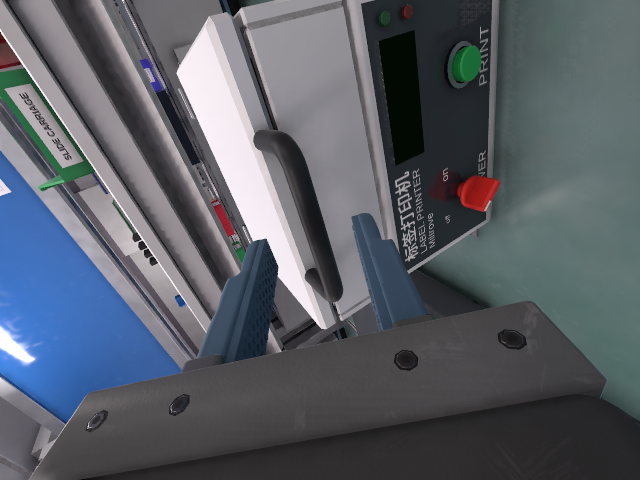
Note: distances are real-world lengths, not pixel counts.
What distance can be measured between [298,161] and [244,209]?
18.6 centimetres

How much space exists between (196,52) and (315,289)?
6.51 inches

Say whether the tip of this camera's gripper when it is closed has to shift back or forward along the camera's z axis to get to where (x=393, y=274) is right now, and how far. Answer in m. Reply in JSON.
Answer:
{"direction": "back", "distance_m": 0.054}

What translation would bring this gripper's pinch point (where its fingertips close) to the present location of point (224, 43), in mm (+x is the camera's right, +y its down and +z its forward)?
(-43, -97, -14)

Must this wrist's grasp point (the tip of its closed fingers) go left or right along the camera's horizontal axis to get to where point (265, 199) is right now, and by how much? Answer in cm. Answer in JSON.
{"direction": "left", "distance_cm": 3.4}

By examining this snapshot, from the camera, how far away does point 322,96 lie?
173mm

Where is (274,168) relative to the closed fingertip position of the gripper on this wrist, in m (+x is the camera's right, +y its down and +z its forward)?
(-0.024, -0.044, 0.020)

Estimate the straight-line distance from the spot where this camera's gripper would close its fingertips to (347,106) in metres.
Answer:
0.093

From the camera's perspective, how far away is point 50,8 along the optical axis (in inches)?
12.72

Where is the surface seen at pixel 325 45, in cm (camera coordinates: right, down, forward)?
(0.3, -11.0, 16.4)

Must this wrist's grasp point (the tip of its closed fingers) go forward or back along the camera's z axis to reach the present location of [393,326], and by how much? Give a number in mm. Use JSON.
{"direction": "back", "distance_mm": 73}

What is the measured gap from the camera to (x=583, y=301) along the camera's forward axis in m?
0.268

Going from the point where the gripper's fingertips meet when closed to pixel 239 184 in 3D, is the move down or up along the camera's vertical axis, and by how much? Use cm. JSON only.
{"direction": "up", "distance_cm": 5.2}

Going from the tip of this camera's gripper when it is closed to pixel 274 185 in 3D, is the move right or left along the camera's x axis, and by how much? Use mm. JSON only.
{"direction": "left", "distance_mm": 24}

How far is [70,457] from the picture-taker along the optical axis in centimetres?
6.1

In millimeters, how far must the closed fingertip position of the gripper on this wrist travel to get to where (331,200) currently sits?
56

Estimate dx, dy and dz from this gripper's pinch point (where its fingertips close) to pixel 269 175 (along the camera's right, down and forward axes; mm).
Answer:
(-27, -40, 20)

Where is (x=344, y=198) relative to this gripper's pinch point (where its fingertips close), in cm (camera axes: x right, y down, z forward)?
(2.1, -3.1, 5.2)

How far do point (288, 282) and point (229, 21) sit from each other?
0.668 feet

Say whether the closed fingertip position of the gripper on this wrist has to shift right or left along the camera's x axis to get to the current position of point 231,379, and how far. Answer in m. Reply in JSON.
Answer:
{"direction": "left", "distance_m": 0.017}
